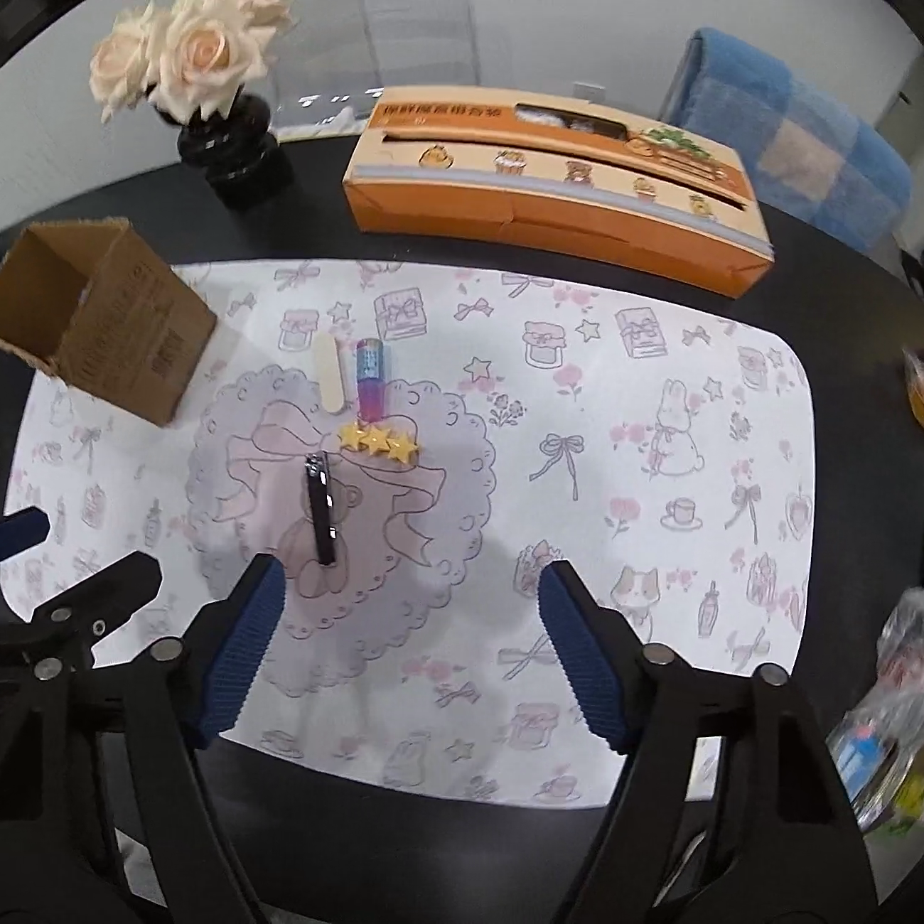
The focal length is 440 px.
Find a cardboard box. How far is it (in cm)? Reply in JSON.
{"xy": [140, 325], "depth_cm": 25.1}
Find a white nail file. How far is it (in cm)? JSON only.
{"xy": [325, 354], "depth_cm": 30.9}
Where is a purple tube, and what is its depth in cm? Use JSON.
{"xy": [369, 351], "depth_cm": 29.5}
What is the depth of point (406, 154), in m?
0.272
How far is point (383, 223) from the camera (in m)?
0.322
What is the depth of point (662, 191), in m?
0.242
